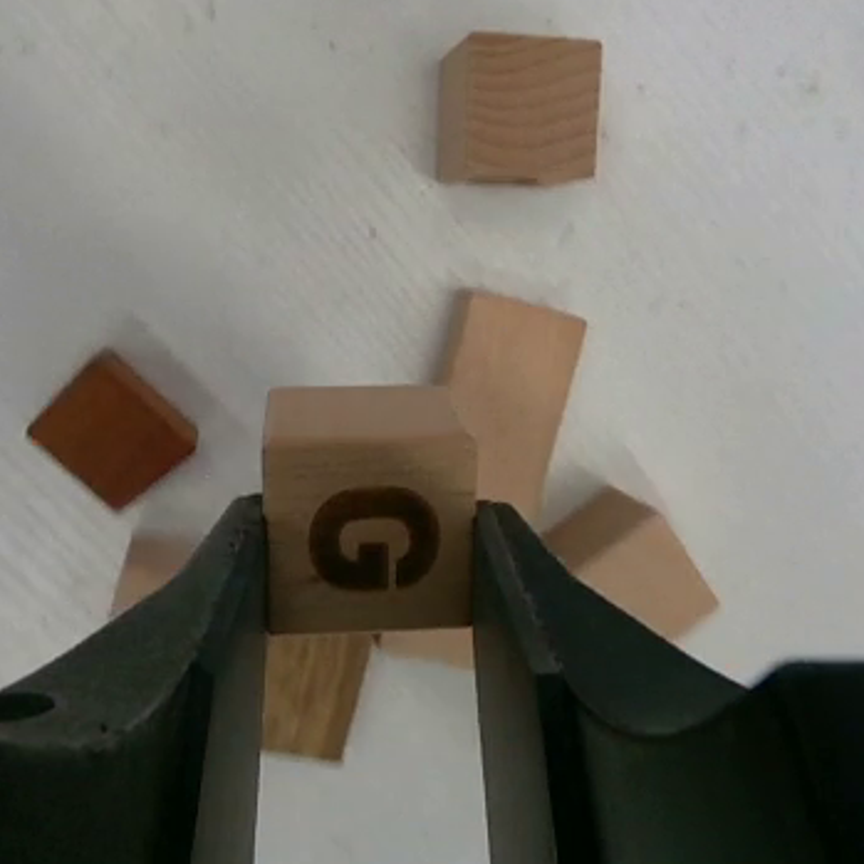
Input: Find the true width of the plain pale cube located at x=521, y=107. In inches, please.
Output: Best guess: 1.3 in.
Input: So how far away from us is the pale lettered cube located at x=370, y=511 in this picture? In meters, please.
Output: 0.132 m.
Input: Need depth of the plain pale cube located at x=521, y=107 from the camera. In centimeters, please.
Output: About 19.8 cm.
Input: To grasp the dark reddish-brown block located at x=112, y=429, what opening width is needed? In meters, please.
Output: My estimate is 0.027 m.
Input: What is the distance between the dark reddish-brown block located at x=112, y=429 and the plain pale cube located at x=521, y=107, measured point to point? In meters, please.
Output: Roughly 0.104 m.
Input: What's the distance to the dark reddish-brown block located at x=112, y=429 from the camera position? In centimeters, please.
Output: Its depth is about 19.2 cm.
